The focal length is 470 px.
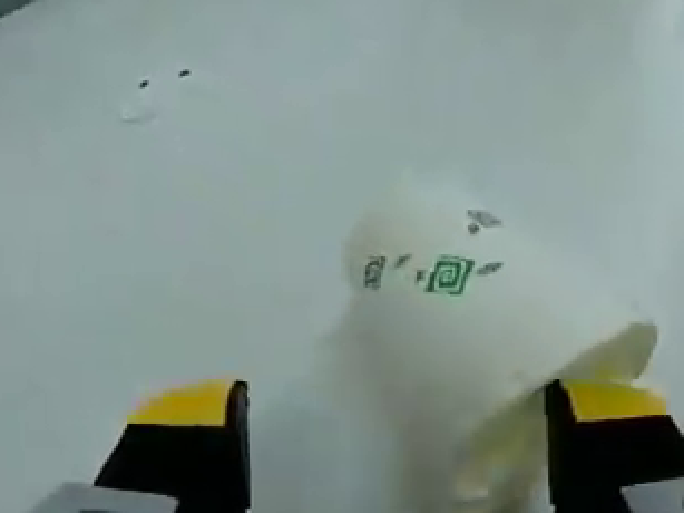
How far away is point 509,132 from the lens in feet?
0.81

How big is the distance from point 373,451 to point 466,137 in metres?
0.17

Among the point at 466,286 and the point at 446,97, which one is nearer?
the point at 466,286

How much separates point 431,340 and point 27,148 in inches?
12.84

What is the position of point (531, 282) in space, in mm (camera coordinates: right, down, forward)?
(45, 7, 107)

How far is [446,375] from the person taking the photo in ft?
0.34

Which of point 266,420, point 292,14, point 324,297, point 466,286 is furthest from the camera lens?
point 292,14

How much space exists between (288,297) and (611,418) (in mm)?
135

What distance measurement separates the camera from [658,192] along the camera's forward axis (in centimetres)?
20.3

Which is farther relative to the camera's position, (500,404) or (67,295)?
(67,295)

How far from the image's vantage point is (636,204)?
200 mm

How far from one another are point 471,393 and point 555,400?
0.02m

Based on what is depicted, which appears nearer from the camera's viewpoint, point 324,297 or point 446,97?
point 324,297

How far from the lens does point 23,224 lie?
0.24 meters

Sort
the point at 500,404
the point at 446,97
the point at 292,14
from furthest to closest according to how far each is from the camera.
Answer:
1. the point at 292,14
2. the point at 446,97
3. the point at 500,404

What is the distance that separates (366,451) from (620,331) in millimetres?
91

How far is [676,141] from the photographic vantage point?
22.7 centimetres

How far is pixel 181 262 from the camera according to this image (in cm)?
20.9

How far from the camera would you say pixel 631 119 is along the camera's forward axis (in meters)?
0.24

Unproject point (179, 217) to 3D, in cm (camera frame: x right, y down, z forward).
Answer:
(-8.2, -1.7, 22.8)

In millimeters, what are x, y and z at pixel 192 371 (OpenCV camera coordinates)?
(-57, 45, 172)

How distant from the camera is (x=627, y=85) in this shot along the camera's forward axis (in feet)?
0.88

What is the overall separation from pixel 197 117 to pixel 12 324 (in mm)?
174
